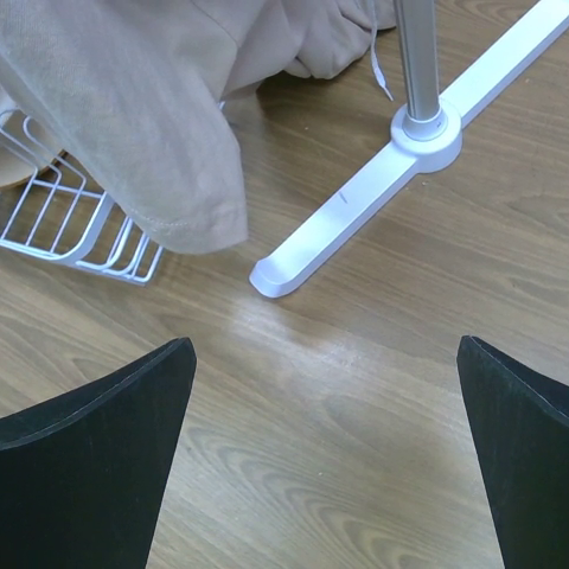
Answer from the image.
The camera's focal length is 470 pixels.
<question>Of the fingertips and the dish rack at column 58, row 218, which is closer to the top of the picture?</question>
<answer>the dish rack at column 58, row 218</answer>
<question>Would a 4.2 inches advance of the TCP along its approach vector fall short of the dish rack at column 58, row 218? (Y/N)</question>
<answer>Y</answer>
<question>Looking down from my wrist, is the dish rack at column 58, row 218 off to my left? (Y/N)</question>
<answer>Y</answer>
